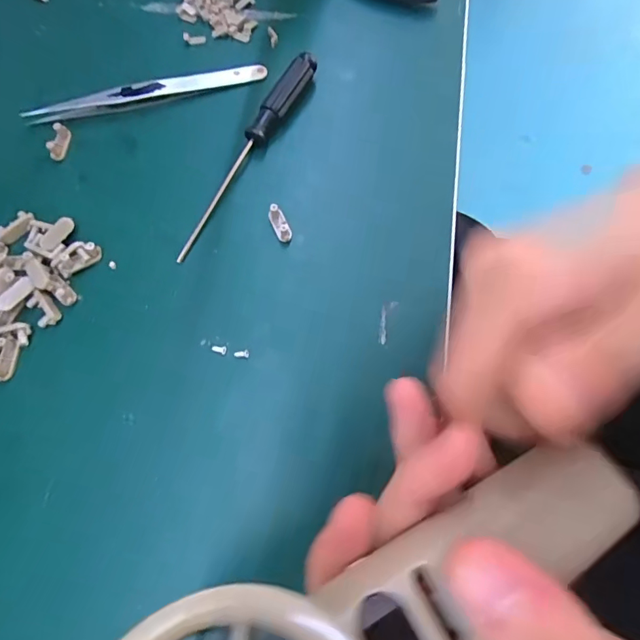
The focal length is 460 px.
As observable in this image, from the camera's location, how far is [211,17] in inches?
10.71

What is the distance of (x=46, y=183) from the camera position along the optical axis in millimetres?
237

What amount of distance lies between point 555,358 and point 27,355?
0.702 ft

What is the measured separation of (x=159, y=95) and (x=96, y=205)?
71mm

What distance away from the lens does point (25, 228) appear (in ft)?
0.740

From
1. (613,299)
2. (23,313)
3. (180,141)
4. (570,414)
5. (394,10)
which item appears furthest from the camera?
(394,10)

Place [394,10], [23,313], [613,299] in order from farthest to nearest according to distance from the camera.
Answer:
[394,10] > [23,313] > [613,299]

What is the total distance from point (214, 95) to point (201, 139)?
0.027m

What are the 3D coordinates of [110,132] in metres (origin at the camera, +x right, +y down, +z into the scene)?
(-0.114, -0.101, 0.249)

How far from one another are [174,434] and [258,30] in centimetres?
23.3

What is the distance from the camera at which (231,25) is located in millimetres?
269

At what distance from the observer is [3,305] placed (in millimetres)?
206

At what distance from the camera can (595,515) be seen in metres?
0.139

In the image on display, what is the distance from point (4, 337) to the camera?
0.206 metres

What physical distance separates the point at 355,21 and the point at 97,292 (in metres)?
0.217

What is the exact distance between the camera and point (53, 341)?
0.212m

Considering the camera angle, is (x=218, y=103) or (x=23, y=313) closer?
(x=23, y=313)

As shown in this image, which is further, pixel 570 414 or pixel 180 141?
pixel 180 141

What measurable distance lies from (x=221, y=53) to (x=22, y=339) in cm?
19.2

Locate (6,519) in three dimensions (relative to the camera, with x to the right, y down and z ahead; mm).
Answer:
(-132, 84, 194)

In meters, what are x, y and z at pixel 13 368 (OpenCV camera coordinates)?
(-0.137, 0.022, 0.206)

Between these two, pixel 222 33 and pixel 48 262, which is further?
pixel 222 33

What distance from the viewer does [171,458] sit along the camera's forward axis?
0.692 ft
